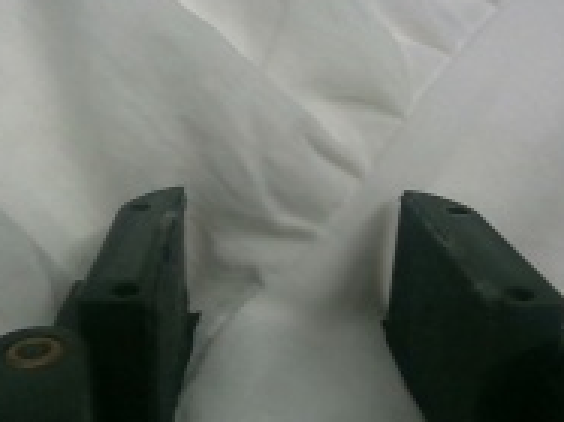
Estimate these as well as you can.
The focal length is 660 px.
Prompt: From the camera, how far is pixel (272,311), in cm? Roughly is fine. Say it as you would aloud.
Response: eleven centimetres

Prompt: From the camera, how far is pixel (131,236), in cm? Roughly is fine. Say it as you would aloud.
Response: nine centimetres

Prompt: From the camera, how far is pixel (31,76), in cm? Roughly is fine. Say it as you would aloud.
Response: twelve centimetres

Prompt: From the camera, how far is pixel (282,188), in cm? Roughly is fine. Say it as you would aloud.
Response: twelve centimetres

